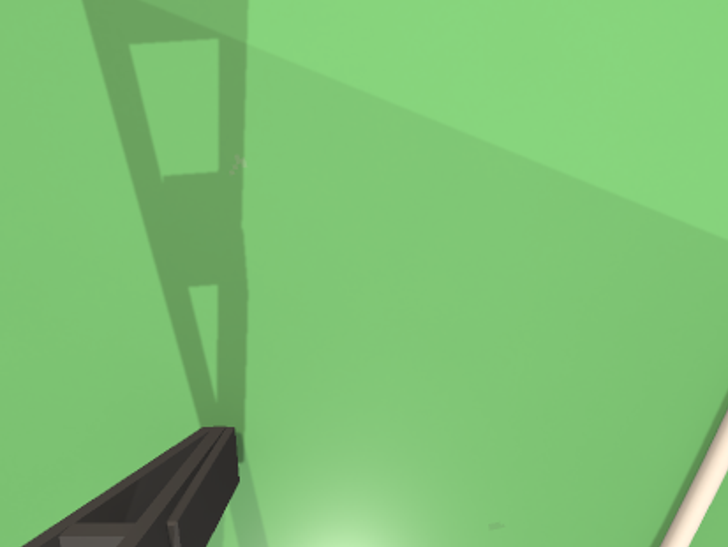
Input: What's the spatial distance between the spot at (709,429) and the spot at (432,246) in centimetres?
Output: 5.5 cm.
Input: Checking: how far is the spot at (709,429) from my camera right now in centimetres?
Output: 8.5 cm.
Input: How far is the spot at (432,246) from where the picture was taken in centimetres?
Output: 7.9 cm.
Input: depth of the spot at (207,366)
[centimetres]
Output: 8.7 cm.
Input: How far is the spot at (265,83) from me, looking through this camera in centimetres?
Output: 7.4 cm.
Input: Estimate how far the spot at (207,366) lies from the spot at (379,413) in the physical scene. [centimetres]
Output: 2.7 cm.
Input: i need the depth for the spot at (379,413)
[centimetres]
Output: 8.8 cm.
